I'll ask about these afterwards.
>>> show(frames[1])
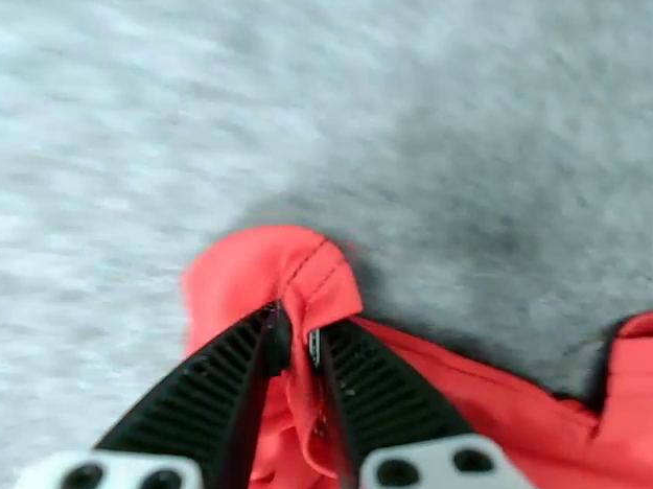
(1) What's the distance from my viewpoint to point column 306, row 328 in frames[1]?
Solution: About 12.2 cm from the camera.
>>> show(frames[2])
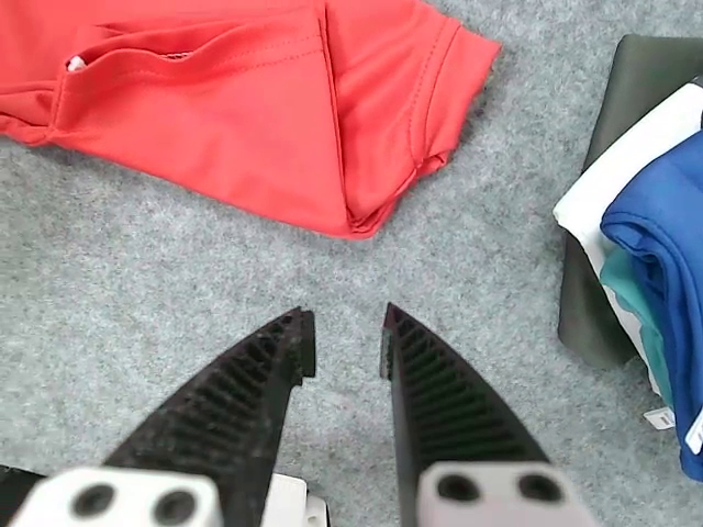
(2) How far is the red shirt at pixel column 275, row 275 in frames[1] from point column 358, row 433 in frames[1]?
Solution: Estimated: 5.3 cm.
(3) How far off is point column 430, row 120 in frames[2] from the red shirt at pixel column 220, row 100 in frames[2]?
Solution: About 9.2 cm apart.
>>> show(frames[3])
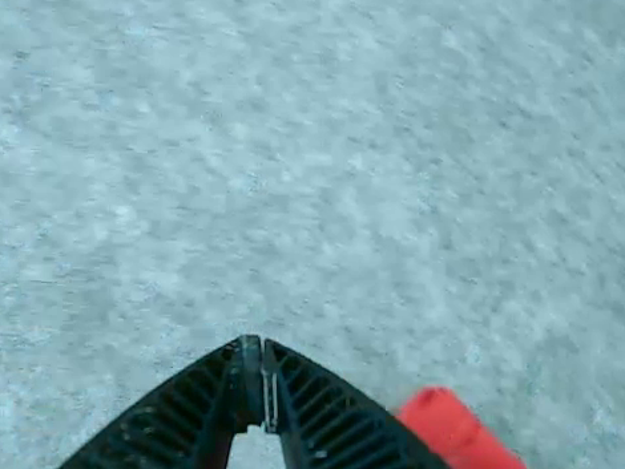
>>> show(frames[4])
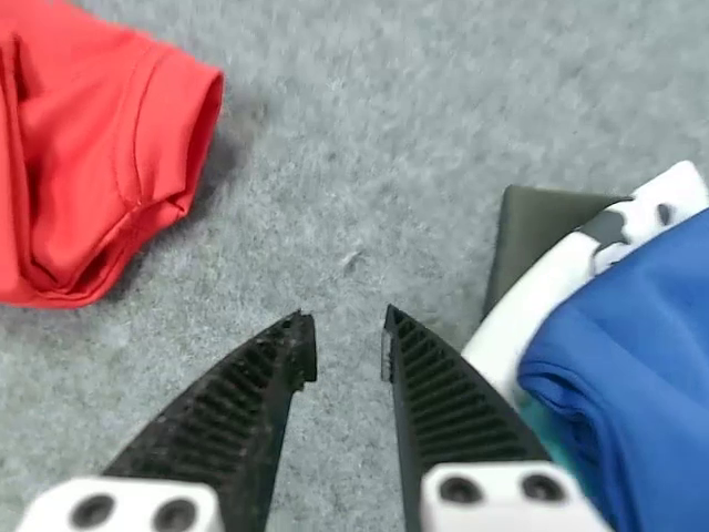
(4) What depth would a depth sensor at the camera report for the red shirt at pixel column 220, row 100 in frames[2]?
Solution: Around 21.9 cm.
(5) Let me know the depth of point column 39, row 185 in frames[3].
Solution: I'd estimate 21.8 cm.
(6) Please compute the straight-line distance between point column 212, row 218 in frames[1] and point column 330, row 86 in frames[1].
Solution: Around 4.7 cm.
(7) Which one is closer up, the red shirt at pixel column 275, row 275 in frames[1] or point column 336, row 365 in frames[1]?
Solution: It looks like point column 336, row 365 in frames[1] is nearer.
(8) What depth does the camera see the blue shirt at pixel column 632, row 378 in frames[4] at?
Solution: Its depth is about 16.0 cm.
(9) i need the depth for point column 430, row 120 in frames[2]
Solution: It's roughly 21.8 cm from the lens.
